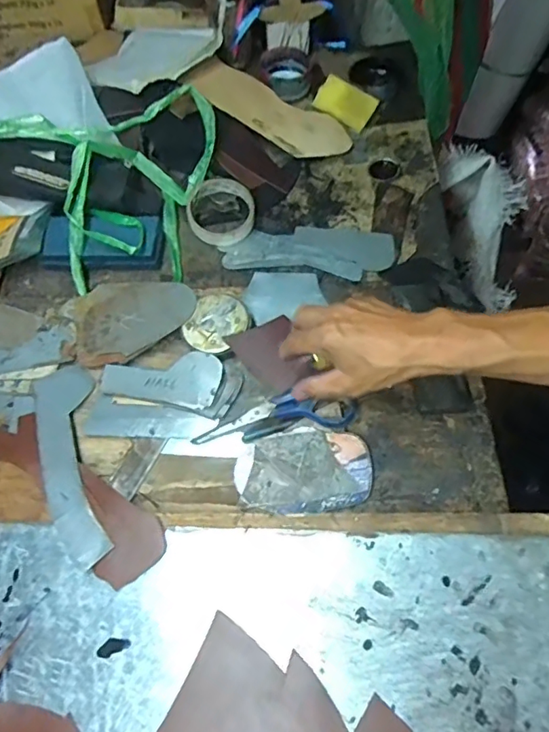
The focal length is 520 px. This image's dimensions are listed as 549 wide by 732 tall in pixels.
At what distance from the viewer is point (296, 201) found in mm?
693

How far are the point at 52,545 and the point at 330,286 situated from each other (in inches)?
15.78

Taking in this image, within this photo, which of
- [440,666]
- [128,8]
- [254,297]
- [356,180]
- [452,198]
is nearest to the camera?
[440,666]

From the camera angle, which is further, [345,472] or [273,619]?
[345,472]

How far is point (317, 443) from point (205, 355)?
154 mm

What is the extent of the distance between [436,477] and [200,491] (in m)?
0.231

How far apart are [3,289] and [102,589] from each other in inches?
15.77

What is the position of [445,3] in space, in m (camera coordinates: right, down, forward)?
(0.212, -0.448, 0.638)

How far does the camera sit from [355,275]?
2.098 ft

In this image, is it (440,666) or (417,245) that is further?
(417,245)

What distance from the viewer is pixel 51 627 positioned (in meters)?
0.450

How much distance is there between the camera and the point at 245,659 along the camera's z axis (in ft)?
1.400

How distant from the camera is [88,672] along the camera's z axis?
17.03 inches

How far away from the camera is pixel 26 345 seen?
59.5 centimetres

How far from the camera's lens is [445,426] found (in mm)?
523

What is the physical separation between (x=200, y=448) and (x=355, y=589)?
0.201 m

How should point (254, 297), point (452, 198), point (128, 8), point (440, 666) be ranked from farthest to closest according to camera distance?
1. point (452, 198)
2. point (128, 8)
3. point (254, 297)
4. point (440, 666)

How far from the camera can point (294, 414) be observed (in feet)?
1.724

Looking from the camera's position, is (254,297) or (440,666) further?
(254,297)

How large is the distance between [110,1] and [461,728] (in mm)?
1041

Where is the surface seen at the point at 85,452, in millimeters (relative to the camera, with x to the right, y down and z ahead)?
(-198, 91, 542)

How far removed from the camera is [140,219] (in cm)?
64.8

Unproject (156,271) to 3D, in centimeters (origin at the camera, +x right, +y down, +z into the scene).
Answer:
(-15.1, -12.1, 66.0)
